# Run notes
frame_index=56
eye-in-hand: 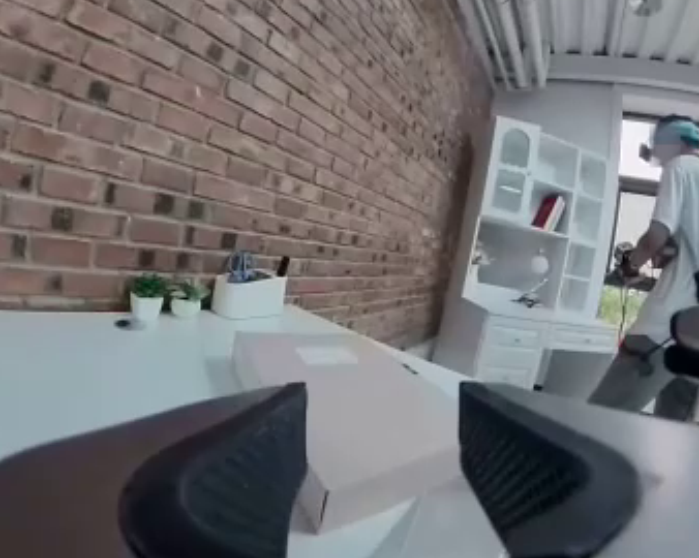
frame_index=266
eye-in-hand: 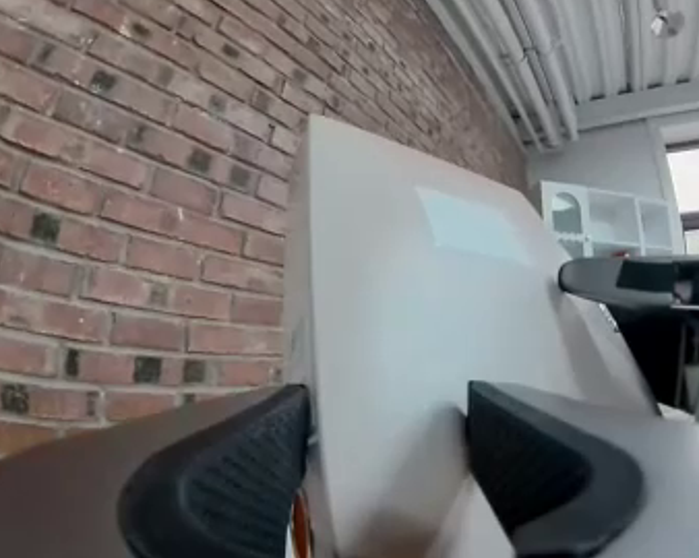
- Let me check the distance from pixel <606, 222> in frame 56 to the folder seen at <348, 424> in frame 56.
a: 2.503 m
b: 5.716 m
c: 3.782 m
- a
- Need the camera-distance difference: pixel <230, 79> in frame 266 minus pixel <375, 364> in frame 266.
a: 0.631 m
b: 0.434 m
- b
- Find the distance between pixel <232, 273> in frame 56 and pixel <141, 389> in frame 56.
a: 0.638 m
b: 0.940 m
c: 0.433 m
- c
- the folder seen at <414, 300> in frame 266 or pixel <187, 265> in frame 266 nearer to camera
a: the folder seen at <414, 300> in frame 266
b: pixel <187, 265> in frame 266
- a
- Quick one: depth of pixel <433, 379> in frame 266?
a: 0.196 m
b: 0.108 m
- b
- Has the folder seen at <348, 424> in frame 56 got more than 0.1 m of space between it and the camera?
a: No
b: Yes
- b
